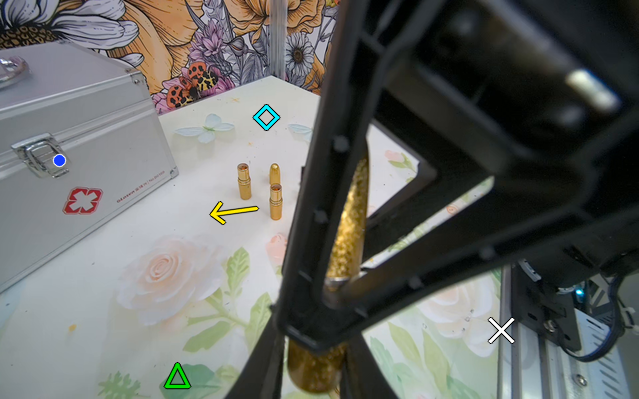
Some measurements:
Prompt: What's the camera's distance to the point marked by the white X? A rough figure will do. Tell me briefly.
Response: It's 28 cm away.

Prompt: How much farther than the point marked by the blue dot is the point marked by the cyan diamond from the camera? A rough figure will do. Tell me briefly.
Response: 33 cm, approximately.

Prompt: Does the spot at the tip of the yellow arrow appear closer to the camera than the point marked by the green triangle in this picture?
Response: no

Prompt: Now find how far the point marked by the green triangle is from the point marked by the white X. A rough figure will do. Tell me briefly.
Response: Straight line: 38 cm.

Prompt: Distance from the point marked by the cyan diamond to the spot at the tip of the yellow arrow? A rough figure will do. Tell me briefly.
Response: Around 30 cm.

